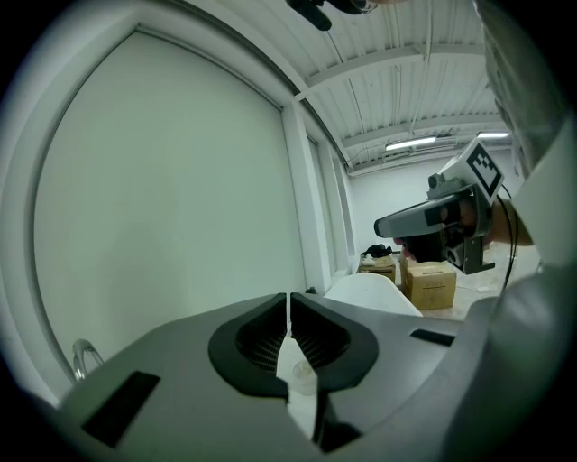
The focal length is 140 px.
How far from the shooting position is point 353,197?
12.984ft

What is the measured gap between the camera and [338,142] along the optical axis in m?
2.277

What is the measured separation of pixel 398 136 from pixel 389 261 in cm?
265.2

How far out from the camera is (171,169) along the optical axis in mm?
426

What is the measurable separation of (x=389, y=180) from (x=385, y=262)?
10.154 feet

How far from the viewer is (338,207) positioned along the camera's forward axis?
81.88 inches

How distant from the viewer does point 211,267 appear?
21.38 inches

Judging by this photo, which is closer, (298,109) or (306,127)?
(298,109)

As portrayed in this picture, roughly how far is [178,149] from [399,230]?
764mm

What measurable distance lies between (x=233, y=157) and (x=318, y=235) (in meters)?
0.907

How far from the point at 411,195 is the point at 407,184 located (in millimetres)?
347

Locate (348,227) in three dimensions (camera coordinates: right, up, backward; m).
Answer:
(1.306, 0.034, -2.779)

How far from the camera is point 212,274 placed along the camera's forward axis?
1.776 ft

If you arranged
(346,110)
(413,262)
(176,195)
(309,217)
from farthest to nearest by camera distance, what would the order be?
(346,110) → (413,262) → (309,217) → (176,195)

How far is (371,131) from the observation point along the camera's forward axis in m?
2.201

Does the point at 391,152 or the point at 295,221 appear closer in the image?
the point at 295,221

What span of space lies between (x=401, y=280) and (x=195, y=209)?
8.859 feet

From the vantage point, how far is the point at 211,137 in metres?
0.583

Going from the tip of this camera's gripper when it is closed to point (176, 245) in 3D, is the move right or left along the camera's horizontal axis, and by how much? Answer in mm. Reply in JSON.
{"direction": "left", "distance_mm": 431}

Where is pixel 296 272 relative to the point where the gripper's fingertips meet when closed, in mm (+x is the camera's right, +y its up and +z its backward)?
(65, -314, -1028)

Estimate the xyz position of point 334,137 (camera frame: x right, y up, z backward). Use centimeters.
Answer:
(85.9, 167.2, -212.7)

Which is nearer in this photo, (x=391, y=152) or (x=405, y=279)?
(x=405, y=279)

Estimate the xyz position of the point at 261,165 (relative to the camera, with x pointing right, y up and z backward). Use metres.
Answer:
(-0.189, 0.453, -0.903)

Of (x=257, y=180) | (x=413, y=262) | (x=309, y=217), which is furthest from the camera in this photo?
(x=413, y=262)

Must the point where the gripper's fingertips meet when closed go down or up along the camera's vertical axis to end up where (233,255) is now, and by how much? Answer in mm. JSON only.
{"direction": "down", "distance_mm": 80}

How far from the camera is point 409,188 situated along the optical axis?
3.113 m

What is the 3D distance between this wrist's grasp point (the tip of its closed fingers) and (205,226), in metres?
0.574
